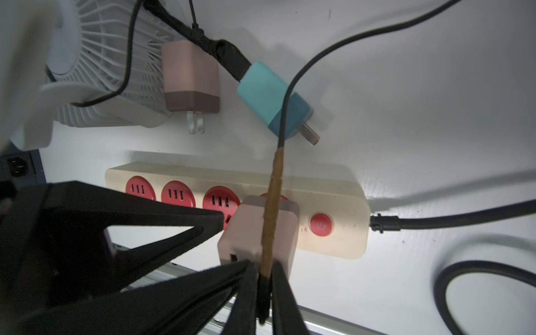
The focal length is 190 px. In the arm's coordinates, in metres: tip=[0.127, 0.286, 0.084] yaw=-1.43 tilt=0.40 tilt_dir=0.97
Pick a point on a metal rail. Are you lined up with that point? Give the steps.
Metal rail: at (334, 323)
Where the gripper would land: (264, 272)
Error right in the picture ≈ 0.045 m
Error up in the picture ≈ -0.109 m
Picture right, in the arm's axes = (cos(yaw), sin(yaw)) = (cos(-1.43), sin(-1.43)) = (0.140, -0.990)
Picture up, in the arm's axes = (-sin(yaw), cos(yaw)) = (0.990, 0.140)
Move = error right × picture right + error up × picture up = 0.045 × (0.140, -0.990) + (-0.109) × (0.990, 0.140) = (-0.102, -0.060) m
New position = tip + move = (0.127, 0.286) + (-0.102, -0.060) = (0.025, 0.226) m
Length of the move = √((-0.102)² + (-0.060)²) = 0.118 m
Lined up (within 0.02 m)? 0.118 ≥ 0.02, so no
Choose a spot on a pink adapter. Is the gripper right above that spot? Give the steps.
Pink adapter: at (246, 232)
Where the gripper would land: (264, 272)
Error right in the picture ≈ -0.013 m
Error up in the picture ≈ 0.014 m
Picture right, in the arm's axes = (cos(yaw), sin(yaw)) = (cos(-1.43), sin(-1.43)) = (0.140, -0.990)
Picture up, in the arm's axes = (-sin(yaw), cos(yaw)) = (0.990, 0.140)
Move = error right × picture right + error up × picture up = -0.013 × (0.140, -0.990) + 0.014 × (0.990, 0.140) = (0.012, 0.015) m
New position = tip + move = (0.127, 0.286) + (0.012, 0.015) = (0.139, 0.301) m
Length of the move = √(0.012² + 0.015²) = 0.019 m
Lined up (within 0.02 m)? 0.019 < 0.02, so yes
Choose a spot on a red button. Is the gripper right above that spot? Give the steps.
Red button: at (321, 225)
Where the gripper would land: (264, 272)
Error right in the picture ≈ 0.027 m
Error up in the picture ≈ 0.002 m
Picture right, in the arm's axes = (cos(yaw), sin(yaw)) = (cos(-1.43), sin(-1.43)) = (0.140, -0.990)
Picture up, in the arm's axes = (-sin(yaw), cos(yaw)) = (0.990, 0.140)
Move = error right × picture right + error up × picture up = 0.027 × (0.140, -0.990) + 0.002 × (0.990, 0.140) = (0.006, -0.026) m
New position = tip + move = (0.127, 0.286) + (0.006, -0.026) = (0.133, 0.260) m
Length of the move = √(0.006² + (-0.026)²) = 0.027 m
Lined up (within 0.02 m)? 0.027 ≥ 0.02, so no
